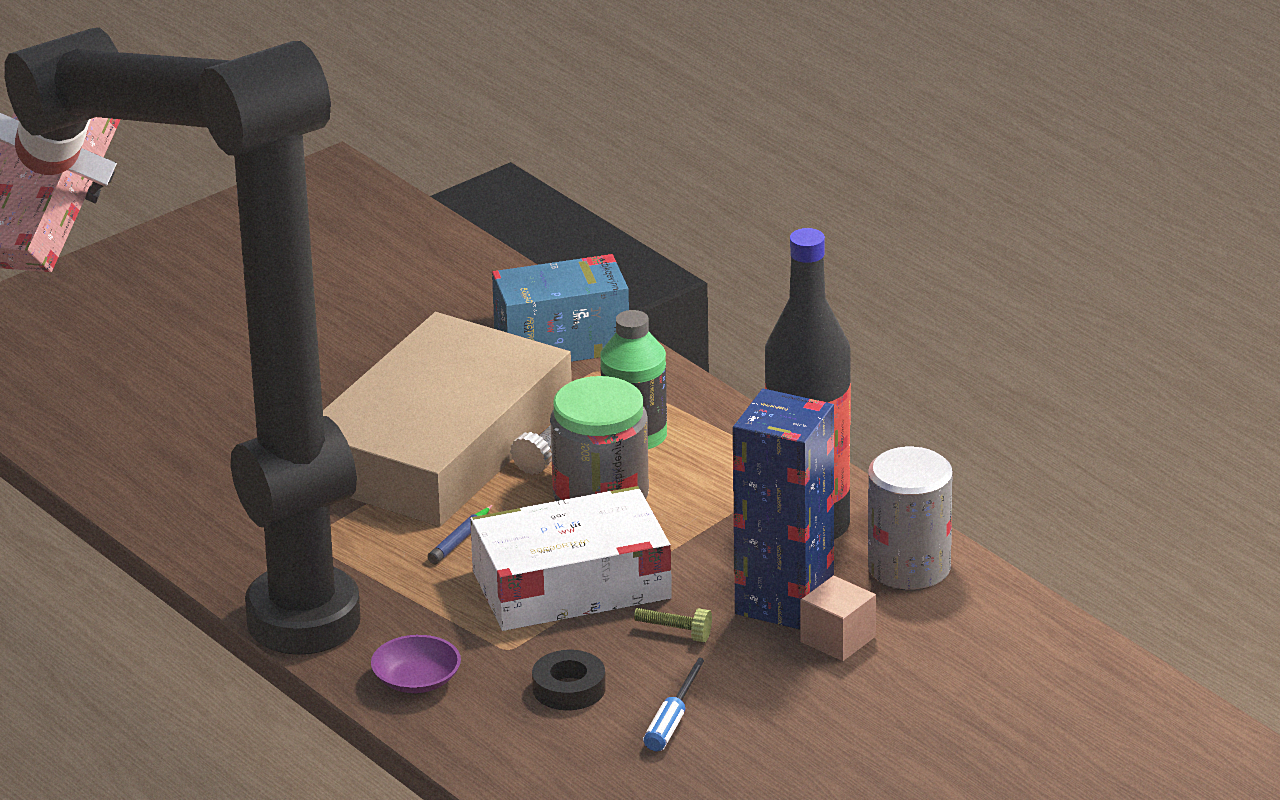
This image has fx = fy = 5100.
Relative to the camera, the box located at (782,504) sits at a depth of 4.42 m.
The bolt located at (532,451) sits 4.69 m from the camera.
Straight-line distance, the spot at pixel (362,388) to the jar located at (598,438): 0.26 m.
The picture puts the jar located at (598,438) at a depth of 4.59 m.
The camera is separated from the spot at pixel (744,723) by 4.37 m.
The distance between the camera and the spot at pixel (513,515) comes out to 4.54 m.
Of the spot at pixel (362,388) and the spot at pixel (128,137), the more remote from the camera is the spot at pixel (128,137).
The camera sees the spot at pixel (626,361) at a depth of 4.68 m.
